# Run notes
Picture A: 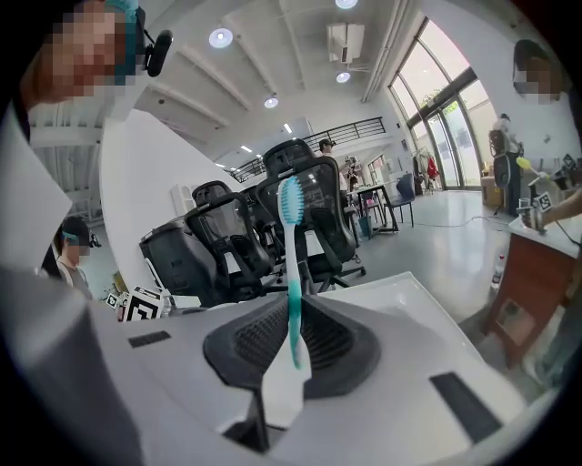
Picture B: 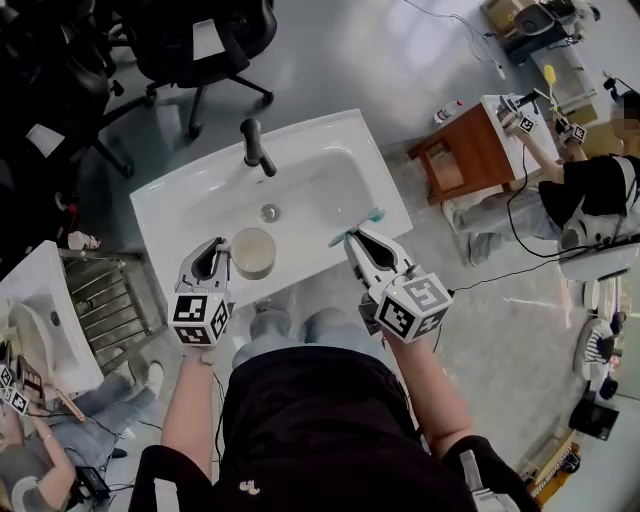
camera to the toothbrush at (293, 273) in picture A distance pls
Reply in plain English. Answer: Roughly 0.10 m.
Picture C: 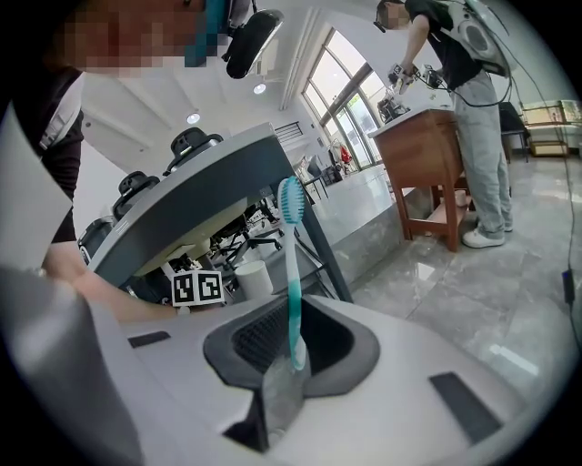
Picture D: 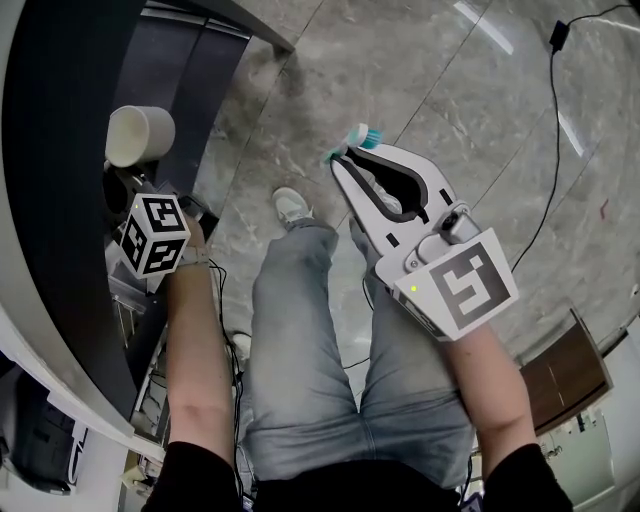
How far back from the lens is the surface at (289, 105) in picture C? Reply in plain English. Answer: I'd say 5.20 m.
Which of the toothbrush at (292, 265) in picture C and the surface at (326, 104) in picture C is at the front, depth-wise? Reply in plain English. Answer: The toothbrush at (292, 265) in picture C, I think.
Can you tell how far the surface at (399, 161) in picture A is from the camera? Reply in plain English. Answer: Roughly 4.44 m from the viewpoint.
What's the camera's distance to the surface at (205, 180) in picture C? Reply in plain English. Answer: 0.21 m.
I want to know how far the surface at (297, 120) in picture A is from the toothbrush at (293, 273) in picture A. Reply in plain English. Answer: Roughly 6.62 m.
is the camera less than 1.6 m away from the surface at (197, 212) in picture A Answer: Yes
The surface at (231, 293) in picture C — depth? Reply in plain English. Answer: Its depth is about 0.29 m.
